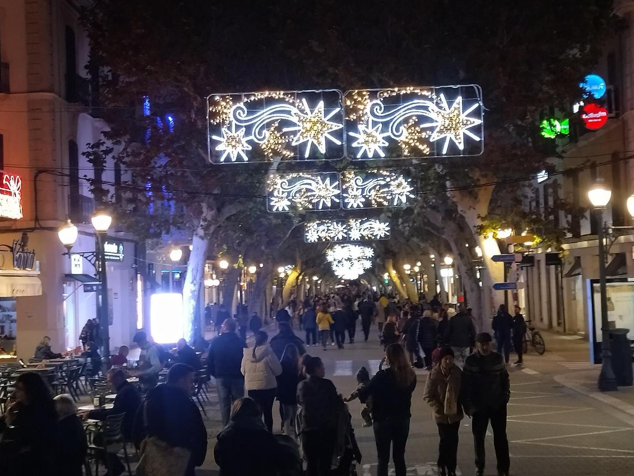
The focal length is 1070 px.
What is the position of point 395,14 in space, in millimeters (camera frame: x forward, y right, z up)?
(26647, 1960, 5551)

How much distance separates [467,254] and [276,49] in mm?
9829

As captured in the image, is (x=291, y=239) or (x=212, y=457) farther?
(x=291, y=239)

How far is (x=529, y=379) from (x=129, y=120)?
566 inches

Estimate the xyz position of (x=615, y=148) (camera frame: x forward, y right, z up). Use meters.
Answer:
(34.40, 9.54, 2.87)

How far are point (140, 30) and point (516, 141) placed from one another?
10756mm

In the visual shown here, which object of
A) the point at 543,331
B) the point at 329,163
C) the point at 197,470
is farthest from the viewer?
the point at 543,331

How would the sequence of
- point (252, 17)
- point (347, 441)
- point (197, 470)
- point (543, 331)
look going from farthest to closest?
point (543, 331) → point (252, 17) → point (197, 470) → point (347, 441)

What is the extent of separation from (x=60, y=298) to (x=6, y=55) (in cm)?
751

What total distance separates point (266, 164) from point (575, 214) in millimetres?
9025

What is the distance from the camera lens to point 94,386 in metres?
18.3

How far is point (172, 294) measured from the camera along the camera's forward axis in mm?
28071

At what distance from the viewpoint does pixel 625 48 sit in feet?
107

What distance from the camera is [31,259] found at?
1100 inches

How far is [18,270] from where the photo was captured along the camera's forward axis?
2608 centimetres

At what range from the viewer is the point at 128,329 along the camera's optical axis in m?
42.5

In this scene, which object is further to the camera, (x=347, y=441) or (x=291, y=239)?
(x=291, y=239)

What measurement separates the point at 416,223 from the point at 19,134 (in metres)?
13.9

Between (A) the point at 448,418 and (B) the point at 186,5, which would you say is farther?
(B) the point at 186,5

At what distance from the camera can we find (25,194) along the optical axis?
32.3 meters

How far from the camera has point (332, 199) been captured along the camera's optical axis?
1904 cm

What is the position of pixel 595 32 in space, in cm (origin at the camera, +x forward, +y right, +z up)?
(2779, 723, 532)

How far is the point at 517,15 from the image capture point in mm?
27179
